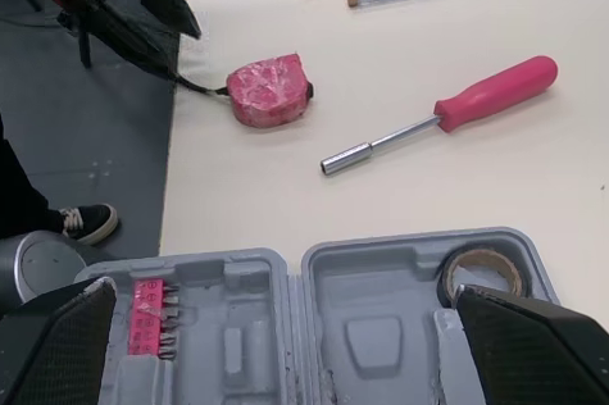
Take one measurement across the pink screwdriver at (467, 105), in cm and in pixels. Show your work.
Real span: about 16.6 cm
Edge pixels: (322, 170), (556, 66)
Apparent span = sqrt((556 - 322)^2 + (170 - 66)^2) = 256 px
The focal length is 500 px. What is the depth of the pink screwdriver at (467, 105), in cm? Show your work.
Depth = focal length * real span / apparent span = 500 * 16.6 / 256 = 32.4 cm
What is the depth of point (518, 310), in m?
0.08
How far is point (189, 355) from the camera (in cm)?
26.0
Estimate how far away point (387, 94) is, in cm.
36.1
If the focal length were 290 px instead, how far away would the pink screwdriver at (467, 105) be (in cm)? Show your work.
Depth = focal length * real span / apparent span = 290 * 16.6 / 256 = 18.8 cm
